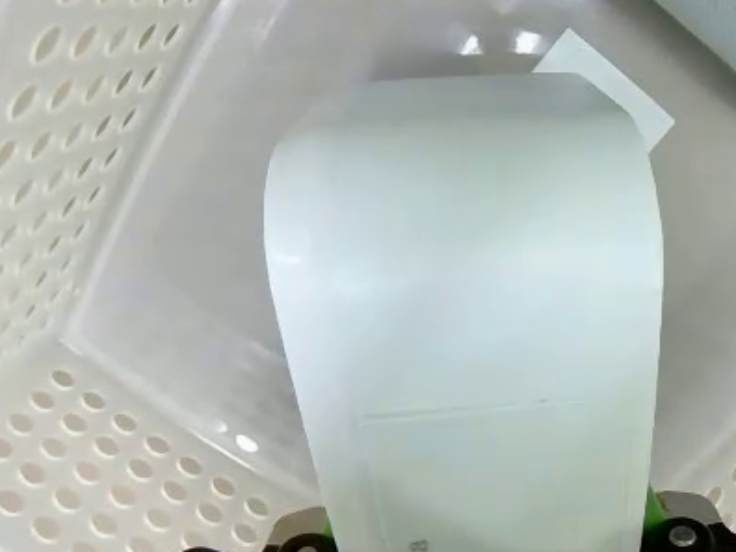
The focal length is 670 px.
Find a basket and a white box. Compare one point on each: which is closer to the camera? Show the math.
Basket: at (47, 173), depth ~ 13.6 cm
White box: at (465, 359), depth ~ 7.6 cm
Compare the depths: 7.6 < 13.6
Closer: white box
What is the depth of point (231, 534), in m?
0.178
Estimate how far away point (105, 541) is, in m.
0.151
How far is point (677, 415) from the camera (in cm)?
18.7
